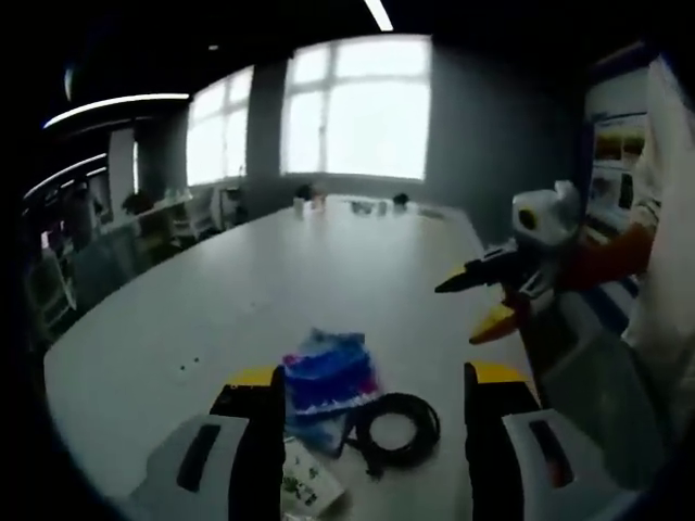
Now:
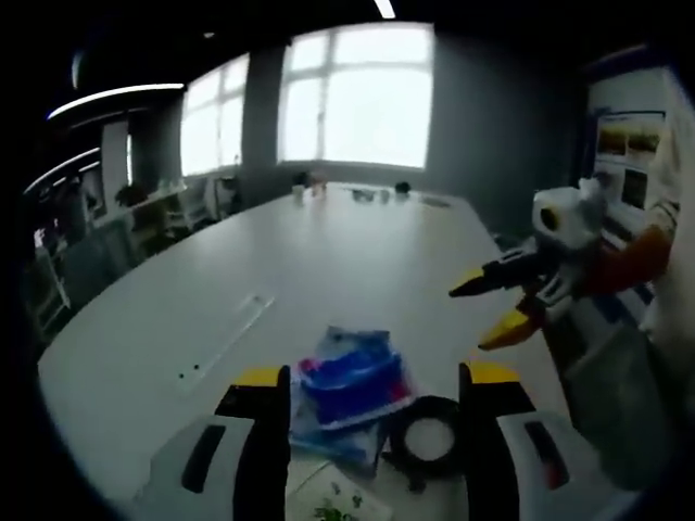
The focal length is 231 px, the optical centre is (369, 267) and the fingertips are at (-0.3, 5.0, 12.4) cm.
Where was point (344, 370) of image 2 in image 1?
[321, 365]
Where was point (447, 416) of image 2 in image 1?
[414, 412]
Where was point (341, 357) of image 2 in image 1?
[320, 355]
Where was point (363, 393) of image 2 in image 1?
[334, 385]
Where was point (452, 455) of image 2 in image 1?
[413, 446]
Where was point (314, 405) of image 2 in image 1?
[291, 393]
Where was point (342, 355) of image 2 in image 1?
[321, 353]
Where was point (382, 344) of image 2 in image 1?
[357, 345]
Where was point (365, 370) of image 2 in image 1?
[338, 366]
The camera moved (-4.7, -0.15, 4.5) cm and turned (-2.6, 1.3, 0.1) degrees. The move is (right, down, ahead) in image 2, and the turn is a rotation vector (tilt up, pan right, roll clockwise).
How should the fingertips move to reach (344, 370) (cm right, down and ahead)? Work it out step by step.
In image 1: (321, 365)
Lens distortion: too large to triangulate
Depth by eye ≈ 27.1 cm
Right of the camera ≈ -3.1 cm
Down from the camera ≈ 13.0 cm
Offset = (right, down, depth) - fingertips = (-3.1, 13.0, 27.1) - (-0.3, 5.0, 12.4) = (-2.8, 8.0, 14.7) cm
Between the fingers? no
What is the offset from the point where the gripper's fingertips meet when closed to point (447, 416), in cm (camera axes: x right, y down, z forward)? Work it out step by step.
In image 1: (414, 412)
Lens distortion: too large to triangulate
Depth by eye ≈ 23.9 cm
Right of the camera ≈ 10.1 cm
Down from the camera ≈ 19.0 cm
Offset = (right, down, depth) - fingertips = (10.1, 19.0, 23.9) - (-0.3, 5.0, 12.4) = (10.4, 14.0, 11.5) cm
Between the fingers? no
